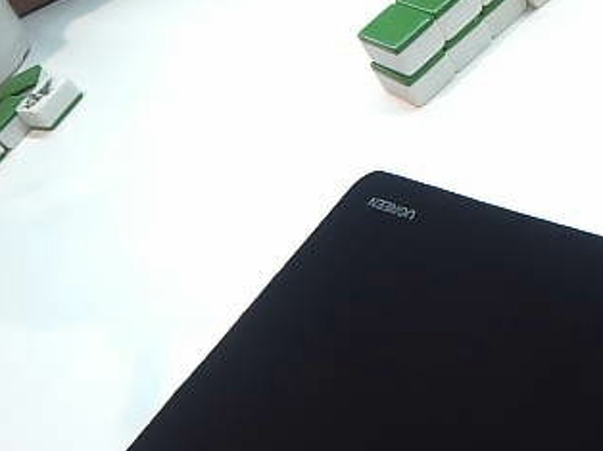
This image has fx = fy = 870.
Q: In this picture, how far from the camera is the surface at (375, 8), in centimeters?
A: 64.4
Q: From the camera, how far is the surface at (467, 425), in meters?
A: 0.361
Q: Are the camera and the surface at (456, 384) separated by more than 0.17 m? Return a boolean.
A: True
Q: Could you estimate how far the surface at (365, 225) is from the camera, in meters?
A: 0.481
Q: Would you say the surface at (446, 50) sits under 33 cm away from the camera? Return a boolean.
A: False
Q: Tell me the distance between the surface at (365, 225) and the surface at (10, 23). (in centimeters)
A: 55.3
